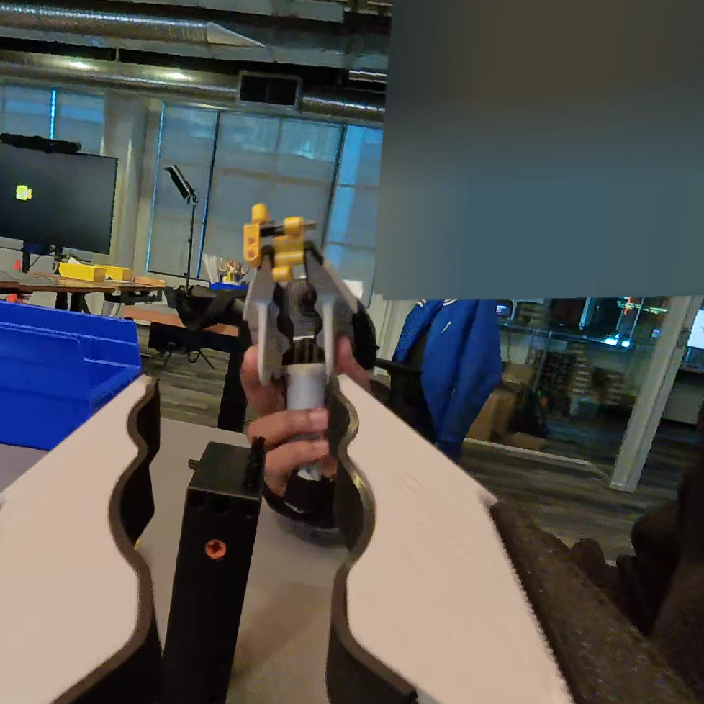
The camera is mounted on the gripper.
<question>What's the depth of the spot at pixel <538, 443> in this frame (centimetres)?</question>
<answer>474.5 centimetres</answer>
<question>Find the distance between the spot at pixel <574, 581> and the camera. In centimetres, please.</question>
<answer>8.3 centimetres</answer>
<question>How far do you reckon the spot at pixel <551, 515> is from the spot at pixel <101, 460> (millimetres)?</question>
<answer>3236 millimetres</answer>
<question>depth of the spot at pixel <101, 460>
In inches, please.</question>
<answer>3.7 inches</answer>
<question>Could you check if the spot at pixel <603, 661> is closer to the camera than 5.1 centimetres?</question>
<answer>No</answer>
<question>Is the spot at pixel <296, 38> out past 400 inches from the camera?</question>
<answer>No</answer>
